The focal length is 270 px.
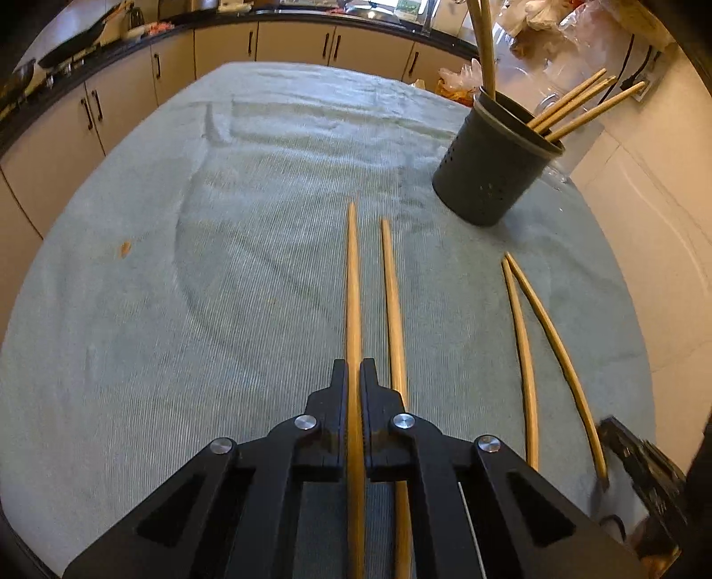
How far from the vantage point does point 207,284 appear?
13.7 cm

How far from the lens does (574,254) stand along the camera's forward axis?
246 millimetres

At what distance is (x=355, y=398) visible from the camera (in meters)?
0.123

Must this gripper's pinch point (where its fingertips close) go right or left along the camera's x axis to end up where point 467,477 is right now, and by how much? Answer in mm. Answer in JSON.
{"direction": "right", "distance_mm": 34}

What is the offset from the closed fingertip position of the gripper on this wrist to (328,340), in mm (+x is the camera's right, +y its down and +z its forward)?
(-13, -13, 8)

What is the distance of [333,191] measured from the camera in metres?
0.193

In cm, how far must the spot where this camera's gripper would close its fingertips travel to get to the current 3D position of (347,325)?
2.4

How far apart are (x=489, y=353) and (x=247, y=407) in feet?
0.468

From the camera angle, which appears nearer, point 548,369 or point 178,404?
point 178,404

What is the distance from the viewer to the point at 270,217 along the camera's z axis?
16.8 cm

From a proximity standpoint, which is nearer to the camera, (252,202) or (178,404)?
(178,404)

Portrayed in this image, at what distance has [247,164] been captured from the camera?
19.0 cm

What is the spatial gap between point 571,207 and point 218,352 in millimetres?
485

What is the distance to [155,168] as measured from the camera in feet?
0.559

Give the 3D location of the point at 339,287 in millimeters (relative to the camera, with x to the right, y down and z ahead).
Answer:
(-8, -5, 155)

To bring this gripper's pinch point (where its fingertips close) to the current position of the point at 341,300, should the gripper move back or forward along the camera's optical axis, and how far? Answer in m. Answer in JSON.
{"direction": "forward", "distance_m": 0.021}

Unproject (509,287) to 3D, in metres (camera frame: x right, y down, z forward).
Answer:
(0.119, -0.008, 0.186)

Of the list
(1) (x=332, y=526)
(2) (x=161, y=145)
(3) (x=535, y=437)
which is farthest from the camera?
(2) (x=161, y=145)

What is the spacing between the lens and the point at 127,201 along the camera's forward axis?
14.9cm

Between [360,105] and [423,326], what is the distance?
29.3cm

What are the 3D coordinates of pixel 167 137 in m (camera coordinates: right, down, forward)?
(-0.189, -0.160, 0.193)

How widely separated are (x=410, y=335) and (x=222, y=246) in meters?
0.123

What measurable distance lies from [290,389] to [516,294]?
0.171m

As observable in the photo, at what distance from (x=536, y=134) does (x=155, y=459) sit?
0.287 m

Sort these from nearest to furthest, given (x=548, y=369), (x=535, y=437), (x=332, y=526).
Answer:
(x=332, y=526), (x=535, y=437), (x=548, y=369)

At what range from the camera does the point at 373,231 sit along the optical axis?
0.181 m

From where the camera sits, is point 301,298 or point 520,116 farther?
point 520,116
